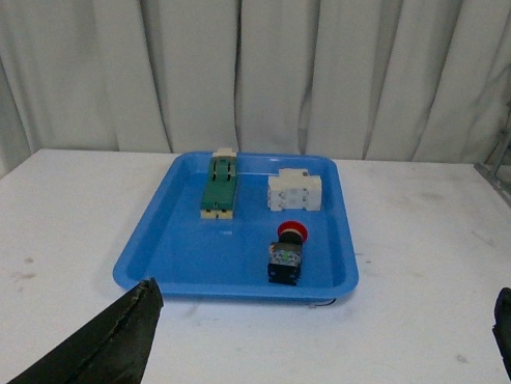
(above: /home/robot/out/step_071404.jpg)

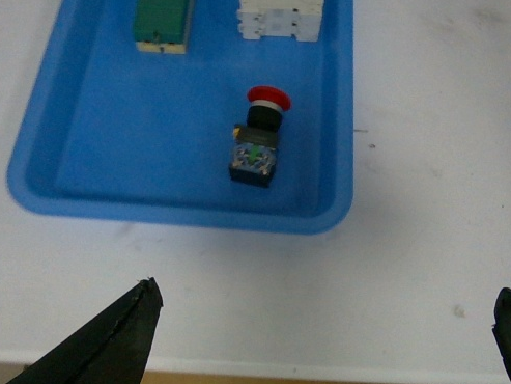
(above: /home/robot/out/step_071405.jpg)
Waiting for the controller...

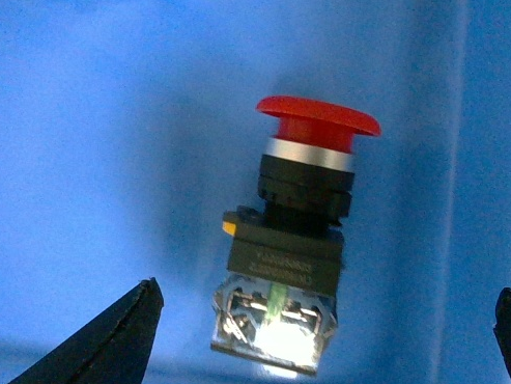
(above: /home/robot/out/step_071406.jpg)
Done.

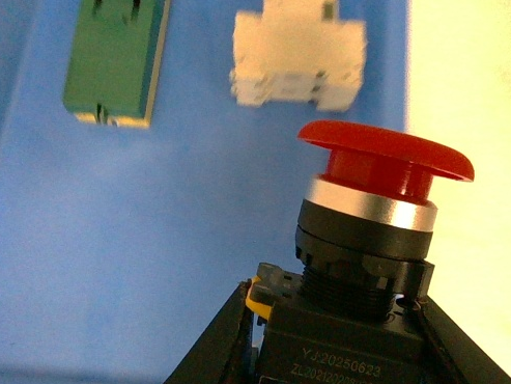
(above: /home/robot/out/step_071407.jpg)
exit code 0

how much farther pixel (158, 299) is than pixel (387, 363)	16 centimetres.
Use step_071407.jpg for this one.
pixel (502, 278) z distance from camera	25 centimetres.
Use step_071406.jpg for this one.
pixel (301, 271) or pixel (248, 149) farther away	Pixel (248, 149).
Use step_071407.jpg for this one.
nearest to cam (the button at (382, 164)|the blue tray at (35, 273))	The button.
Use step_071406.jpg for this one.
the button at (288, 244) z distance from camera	12 centimetres.
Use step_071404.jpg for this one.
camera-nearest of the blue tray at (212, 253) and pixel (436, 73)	The blue tray at (212, 253).
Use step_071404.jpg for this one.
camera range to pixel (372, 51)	62 centimetres.
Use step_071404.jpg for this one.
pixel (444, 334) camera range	41 centimetres.
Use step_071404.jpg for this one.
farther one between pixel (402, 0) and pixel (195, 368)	Pixel (402, 0).
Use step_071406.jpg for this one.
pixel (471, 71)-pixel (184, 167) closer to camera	Pixel (471, 71).
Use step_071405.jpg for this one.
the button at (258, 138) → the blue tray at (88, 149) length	15 centimetres.
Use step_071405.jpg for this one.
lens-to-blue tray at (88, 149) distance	36 centimetres.
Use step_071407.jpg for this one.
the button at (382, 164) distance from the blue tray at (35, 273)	23 centimetres.
